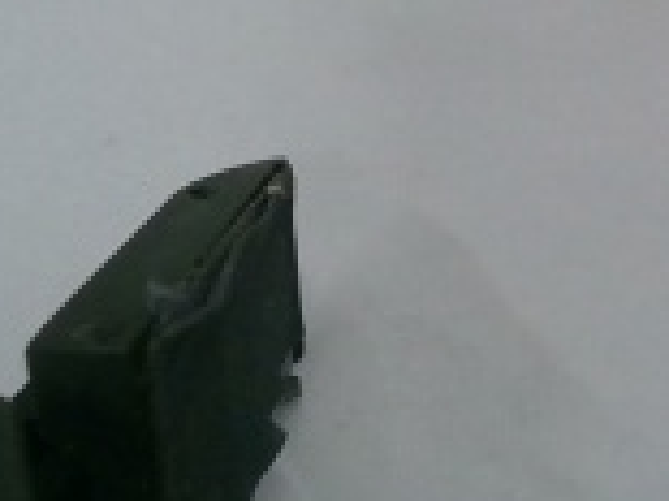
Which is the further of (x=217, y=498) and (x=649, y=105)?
(x=649, y=105)

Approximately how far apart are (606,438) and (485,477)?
13 millimetres

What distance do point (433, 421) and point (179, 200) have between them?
0.038m

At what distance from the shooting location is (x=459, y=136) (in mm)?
118

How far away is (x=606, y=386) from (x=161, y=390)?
54 mm

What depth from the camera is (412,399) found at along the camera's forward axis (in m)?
0.105

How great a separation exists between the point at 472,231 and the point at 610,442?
0.030 metres

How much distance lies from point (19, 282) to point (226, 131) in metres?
0.030

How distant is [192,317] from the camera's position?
7.0 cm

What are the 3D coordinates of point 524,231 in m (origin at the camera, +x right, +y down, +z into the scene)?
(0.023, -0.002, 0.111)

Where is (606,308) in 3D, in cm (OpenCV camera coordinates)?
(3.1, 0.7, 10.5)

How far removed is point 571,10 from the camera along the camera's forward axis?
0.403ft

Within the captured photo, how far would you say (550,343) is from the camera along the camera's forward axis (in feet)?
0.343

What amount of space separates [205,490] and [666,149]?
0.069 meters

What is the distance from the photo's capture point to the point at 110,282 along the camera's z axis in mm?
72

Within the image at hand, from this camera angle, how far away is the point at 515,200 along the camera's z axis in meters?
0.113

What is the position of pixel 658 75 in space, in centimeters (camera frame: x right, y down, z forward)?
(4.2, -2.3, 11.6)

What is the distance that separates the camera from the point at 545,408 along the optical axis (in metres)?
0.102

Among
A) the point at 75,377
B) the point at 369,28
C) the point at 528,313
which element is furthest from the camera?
the point at 369,28

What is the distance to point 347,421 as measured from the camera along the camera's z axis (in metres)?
0.106

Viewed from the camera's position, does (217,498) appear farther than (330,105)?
No

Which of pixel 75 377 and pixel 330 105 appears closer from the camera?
pixel 75 377

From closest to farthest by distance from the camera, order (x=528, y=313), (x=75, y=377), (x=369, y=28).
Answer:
(x=75, y=377), (x=528, y=313), (x=369, y=28)
